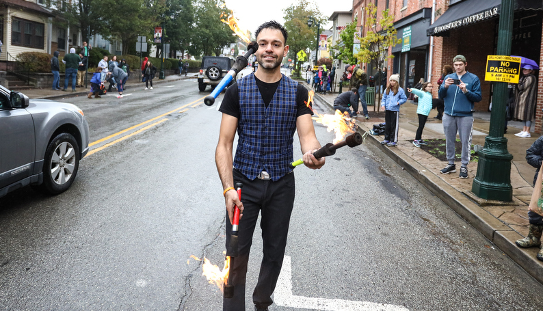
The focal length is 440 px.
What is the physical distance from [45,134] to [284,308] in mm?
4054

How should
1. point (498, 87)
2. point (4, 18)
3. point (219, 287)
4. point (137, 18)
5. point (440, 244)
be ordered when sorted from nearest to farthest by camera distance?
point (219, 287)
point (440, 244)
point (498, 87)
point (4, 18)
point (137, 18)

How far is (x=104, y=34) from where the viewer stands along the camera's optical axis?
29.3 m

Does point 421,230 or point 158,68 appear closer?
point 421,230

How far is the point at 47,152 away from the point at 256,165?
159 inches

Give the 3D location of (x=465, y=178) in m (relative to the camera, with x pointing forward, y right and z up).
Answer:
(7.57, 3.33, -0.40)

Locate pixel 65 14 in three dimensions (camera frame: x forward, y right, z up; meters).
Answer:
(27.15, -12.71, 8.69)

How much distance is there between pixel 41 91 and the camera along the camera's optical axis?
2174cm

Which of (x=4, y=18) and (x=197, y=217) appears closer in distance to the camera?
(x=197, y=217)

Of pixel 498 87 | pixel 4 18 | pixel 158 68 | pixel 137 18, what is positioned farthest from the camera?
pixel 158 68

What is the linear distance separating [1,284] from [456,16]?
17091mm

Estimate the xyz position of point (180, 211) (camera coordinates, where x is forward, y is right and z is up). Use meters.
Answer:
(5.66, -1.17, -0.72)

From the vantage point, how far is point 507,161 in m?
6.23

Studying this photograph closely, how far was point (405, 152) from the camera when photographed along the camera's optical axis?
10.0m

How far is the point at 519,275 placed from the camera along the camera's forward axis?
4.31 metres

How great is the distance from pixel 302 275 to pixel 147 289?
53.9 inches

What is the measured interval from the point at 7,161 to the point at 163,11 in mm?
38636

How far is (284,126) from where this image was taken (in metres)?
2.95

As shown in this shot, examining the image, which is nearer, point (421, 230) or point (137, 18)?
point (421, 230)

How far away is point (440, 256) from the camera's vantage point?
465 centimetres

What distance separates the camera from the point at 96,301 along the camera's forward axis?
11.3 ft

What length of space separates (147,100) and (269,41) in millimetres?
18906

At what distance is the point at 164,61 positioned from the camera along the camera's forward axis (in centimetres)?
4699
